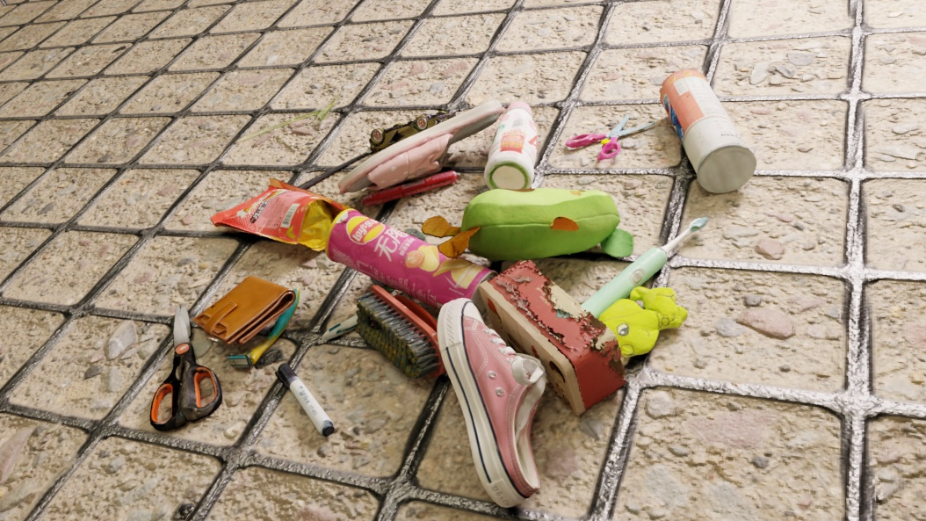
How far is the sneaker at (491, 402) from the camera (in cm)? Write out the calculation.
Edge pixels: (460, 297), (523, 502)
Actual size across the line of sight ≈ 21.3 cm
Size in the image = √((523 − 460)² + (502 − 297)²) = 214 px
Focal length ≈ 810 px
Distance = focal length × actual size ÷ size in the image = 810 × 21.3 ÷ 214 = 80.6 cm
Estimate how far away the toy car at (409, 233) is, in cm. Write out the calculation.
Edge pixels: (418, 229), (381, 286)
Actual size across the line of sight ≈ 8.8 cm
Size in the image = √((418 − 381)² + (286 − 229)²) = 68 px
Distance = focal length × actual size ÷ size in the image = 810 × 8.8 ÷ 68 = 104.8 cm
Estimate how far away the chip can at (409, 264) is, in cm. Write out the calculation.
Edge pixels: (329, 233), (476, 298)
Actual size across the line of sight ≈ 19.4 cm
Size in the image = √((476 − 329)² + (298 − 233)²) = 161 px
Distance = focal length × actual size ÷ size in the image = 810 × 19.4 ÷ 161 = 97.6 cm
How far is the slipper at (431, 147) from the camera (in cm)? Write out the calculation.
Edge pixels: (338, 188), (504, 110)
Actual size across the line of sight ≈ 26.8 cm
Size in the image = √((504 − 338)² + (188 − 110)²) = 183 px
Distance = focal length × actual size ÷ size in the image = 810 × 26.8 ÷ 183 = 118.6 cm
